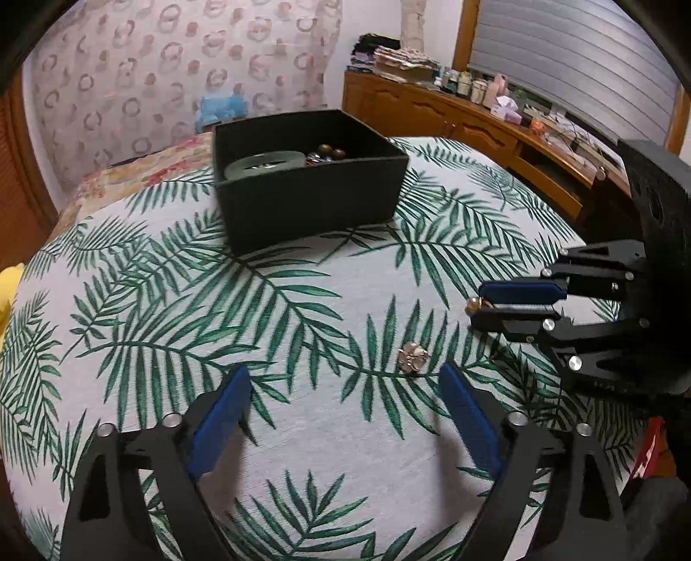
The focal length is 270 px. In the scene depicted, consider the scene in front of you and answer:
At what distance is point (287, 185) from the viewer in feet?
0.467

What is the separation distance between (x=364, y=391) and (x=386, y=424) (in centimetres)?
2.0

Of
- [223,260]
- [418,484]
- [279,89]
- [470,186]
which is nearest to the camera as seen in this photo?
[418,484]

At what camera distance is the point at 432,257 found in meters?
0.185

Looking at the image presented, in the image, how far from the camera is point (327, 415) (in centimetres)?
11.6

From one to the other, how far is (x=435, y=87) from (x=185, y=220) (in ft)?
5.470

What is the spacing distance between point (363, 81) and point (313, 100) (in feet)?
1.390

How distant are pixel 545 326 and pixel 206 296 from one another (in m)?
0.193

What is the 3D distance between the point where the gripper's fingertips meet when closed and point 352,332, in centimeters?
2.0

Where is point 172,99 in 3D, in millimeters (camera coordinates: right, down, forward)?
(-1169, -1317, 1138)

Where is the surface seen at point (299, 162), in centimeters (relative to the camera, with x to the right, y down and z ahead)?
(-3.7, -10.7, 19.6)

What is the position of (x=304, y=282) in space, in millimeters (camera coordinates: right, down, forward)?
(-25, -7, 161)

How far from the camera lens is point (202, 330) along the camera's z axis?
134mm

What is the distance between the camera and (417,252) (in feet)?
0.612

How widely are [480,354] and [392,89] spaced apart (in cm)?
180.6

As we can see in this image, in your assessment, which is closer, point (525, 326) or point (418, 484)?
point (418, 484)

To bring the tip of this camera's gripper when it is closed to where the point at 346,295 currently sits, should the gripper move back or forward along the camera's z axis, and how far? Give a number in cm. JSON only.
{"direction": "forward", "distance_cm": 2.8}

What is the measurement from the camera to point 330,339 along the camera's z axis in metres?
0.140

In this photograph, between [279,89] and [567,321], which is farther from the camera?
[279,89]

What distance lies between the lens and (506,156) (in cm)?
93.4

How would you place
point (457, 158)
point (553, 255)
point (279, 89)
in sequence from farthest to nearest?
point (279, 89) > point (457, 158) > point (553, 255)

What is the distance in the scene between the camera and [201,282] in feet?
0.503

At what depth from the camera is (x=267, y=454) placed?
0.102 meters

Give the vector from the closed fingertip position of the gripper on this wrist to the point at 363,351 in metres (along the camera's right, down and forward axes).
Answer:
(0.010, -0.005, 0.007)

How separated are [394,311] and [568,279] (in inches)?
4.79

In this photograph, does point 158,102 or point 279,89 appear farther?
point 279,89

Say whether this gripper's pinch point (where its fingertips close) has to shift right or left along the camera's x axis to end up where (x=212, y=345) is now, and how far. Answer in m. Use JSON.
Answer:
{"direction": "left", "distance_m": 0.072}
